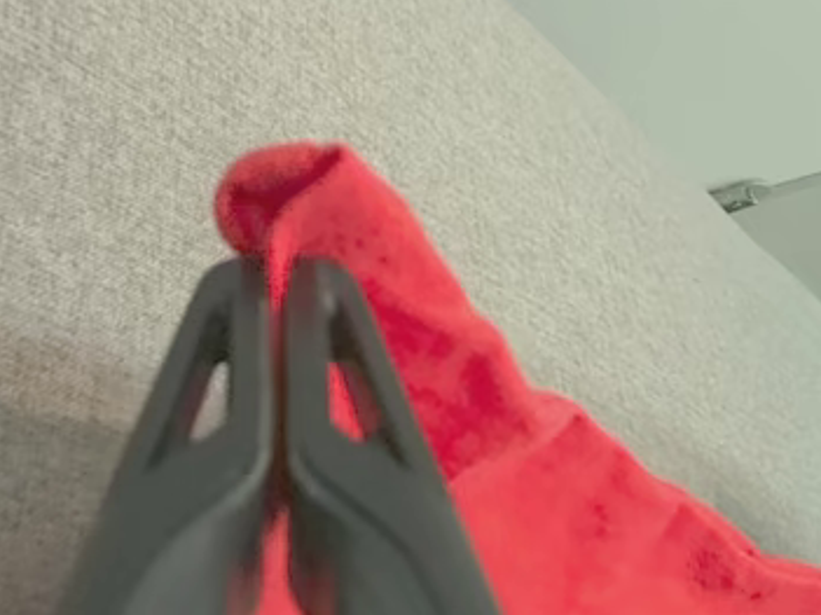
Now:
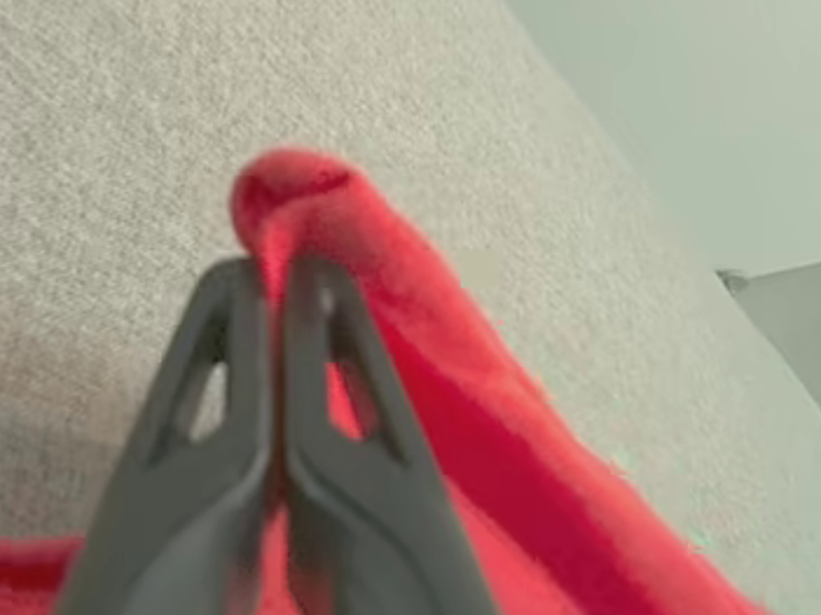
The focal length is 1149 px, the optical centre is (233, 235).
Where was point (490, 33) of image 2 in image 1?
[450, 24]
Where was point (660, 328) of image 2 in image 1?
[663, 307]
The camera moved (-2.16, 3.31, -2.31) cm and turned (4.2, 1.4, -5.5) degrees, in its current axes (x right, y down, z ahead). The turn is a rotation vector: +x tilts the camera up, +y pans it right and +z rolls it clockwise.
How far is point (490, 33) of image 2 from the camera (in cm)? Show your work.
Same point in image 1: (450, 24)
Lens distortion: small
With the camera's turn undone = (450, 24) rotated by (-4.2, -1.4, 5.5) degrees = (434, 131)
Disparity in y = 131 − 33 = 98 px
Pixels from centre = 131 − 235 = -104 px
Depth = (focal length × move down − pixels from centre × move ahead) / disparity = (1149 × 3.31 − (-104) × (-2.31)) / 98 = (3803.19 − 240.24) / 98 = 3562.95 / 98 = 36.4 cm
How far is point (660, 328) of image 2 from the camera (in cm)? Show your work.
Same point in image 1: (663, 307)
Lens distortion: small
With the camera's turn undone = (663, 307) rotated by (-4.2, -1.4, 5.5) degrees = (622, 431)
Disparity in y = 431 − 328 = 103 px
Pixels from centre = 431 − 235 = 196 px
Depth = (focal length × move down − pixels from centre × move ahead) / disparity = (1149 × 3.31 − 196 × (-2.31)) / 103 = (3803.19 − (-452.76)) / 103 = 4255.95 / 103 = 41.3 cm
